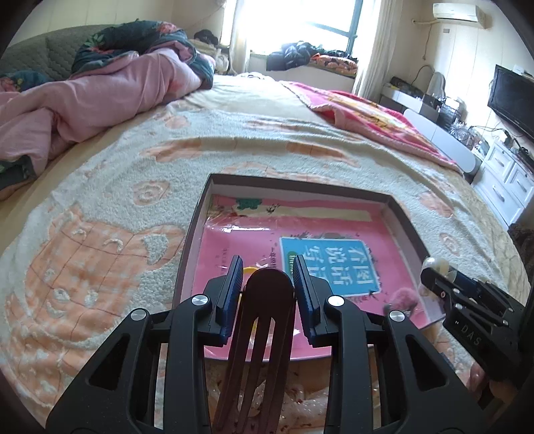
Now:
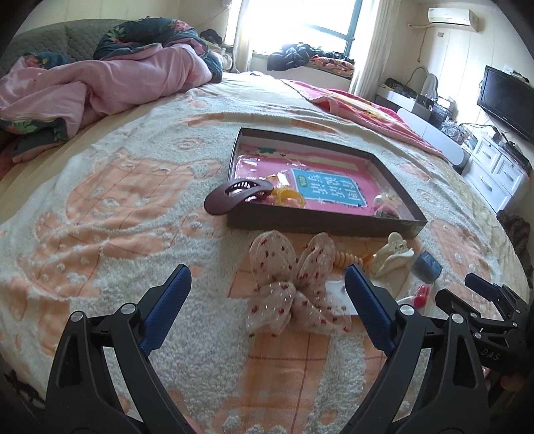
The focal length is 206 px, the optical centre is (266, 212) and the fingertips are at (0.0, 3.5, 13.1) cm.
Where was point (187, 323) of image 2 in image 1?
out of view
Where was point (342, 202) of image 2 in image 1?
[348, 293]
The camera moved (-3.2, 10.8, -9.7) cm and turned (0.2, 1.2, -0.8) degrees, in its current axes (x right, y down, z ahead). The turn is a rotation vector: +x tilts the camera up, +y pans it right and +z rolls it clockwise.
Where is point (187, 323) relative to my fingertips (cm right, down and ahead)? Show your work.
Match in image 1: out of view, so can't triangulate
Estimated depth ≈ 13.7 cm
Right of the camera ≈ -6.2 cm
Down from the camera ≈ 8.8 cm
From the fingertips = (right, down, depth) - fingertips = (-6.2, 8.8, 13.7) - (0.0, 3.5, 13.1) = (-6.2, 5.3, 0.6) cm
Between the fingers? no
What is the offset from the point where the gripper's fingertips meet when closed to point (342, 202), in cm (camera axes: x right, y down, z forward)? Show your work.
Match in image 1: (348, 293)
Lens distortion: too large to triangulate
Estimated depth ≈ 30.2 cm
Right of the camera ≈ 11.8 cm
Down from the camera ≈ -1.6 cm
From the fingertips = (right, down, depth) - fingertips = (11.8, -1.6, 30.2) - (0.0, 3.5, 13.1) = (11.8, -5.1, 17.1) cm
Between the fingers? no
